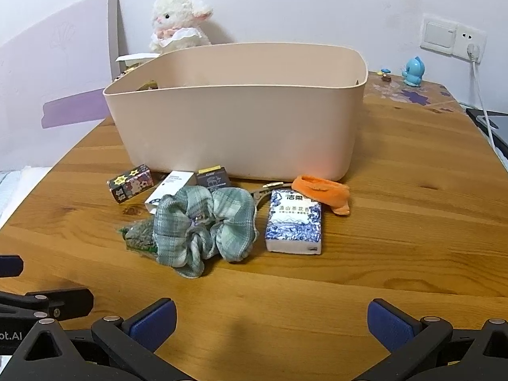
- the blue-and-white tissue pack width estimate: 46 mm
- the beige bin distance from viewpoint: 255 mm
